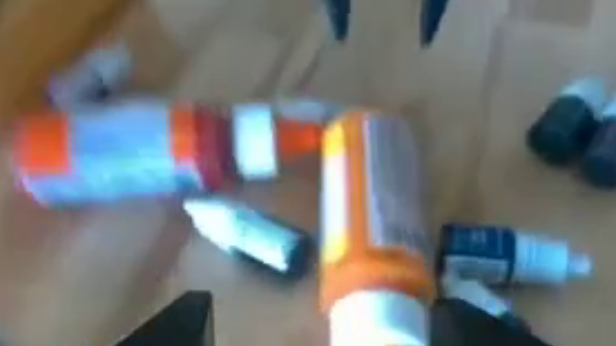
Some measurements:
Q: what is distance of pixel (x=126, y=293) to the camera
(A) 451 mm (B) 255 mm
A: B
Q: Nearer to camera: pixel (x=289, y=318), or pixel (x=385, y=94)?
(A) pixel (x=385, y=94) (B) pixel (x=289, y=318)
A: B
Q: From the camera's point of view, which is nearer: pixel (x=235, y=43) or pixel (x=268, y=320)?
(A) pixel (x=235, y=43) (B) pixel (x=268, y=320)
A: B
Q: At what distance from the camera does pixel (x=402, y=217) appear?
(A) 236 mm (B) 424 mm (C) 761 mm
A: A
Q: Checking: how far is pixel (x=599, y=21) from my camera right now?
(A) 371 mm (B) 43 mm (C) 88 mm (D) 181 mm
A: A
